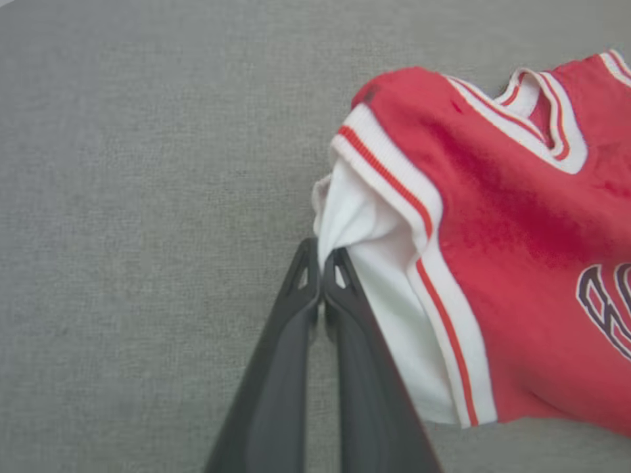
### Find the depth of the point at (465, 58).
Around 10 inches.

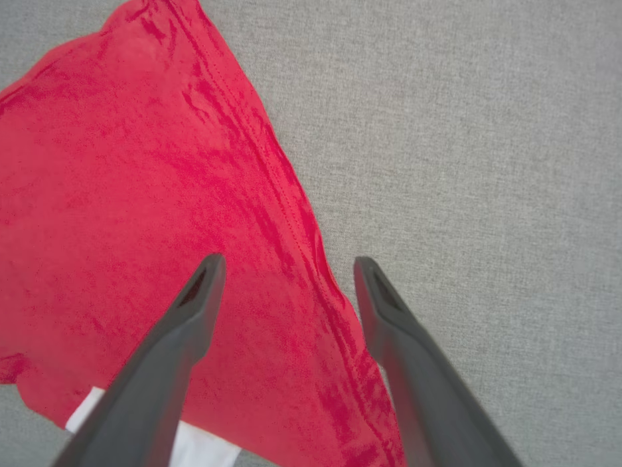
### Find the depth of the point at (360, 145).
Around 8 inches.

